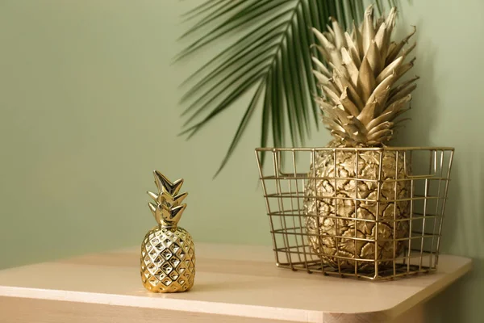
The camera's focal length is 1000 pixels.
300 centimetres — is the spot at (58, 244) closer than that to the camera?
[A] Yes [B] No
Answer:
[A] Yes
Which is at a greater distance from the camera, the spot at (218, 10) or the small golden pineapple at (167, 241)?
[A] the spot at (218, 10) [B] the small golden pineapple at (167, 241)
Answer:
[A] the spot at (218, 10)
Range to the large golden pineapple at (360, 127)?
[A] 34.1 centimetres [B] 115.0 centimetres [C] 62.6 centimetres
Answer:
[B] 115.0 centimetres
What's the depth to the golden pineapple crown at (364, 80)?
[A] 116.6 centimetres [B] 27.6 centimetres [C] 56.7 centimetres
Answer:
[A] 116.6 centimetres
